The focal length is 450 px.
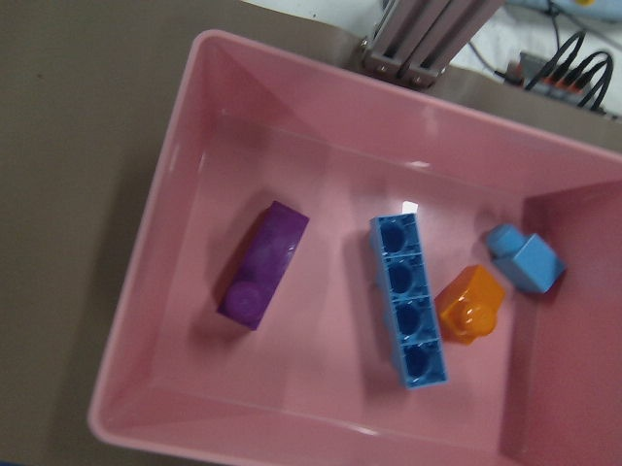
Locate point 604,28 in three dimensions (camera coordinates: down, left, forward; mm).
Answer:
(-268, -380, 580)

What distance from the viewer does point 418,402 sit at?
368mm

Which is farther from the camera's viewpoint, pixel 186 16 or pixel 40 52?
pixel 186 16

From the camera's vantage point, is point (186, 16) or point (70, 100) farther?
point (186, 16)

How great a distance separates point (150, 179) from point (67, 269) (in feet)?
0.294

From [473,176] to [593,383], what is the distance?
17.9 cm

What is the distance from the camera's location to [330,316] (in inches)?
14.32

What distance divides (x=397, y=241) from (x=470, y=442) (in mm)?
179

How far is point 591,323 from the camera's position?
0.322m

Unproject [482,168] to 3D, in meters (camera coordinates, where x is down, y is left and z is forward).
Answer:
(-0.054, -0.137, 0.364)

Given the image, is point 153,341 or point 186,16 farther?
point 186,16

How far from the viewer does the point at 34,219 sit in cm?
33.2

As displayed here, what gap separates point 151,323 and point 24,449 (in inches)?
4.91

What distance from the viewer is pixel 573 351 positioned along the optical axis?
0.333 m

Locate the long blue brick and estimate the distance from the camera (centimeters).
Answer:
(408, 300), 33.8 centimeters

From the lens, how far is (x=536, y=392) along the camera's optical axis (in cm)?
37.0

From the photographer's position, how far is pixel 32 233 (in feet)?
1.083

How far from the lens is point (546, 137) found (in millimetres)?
296
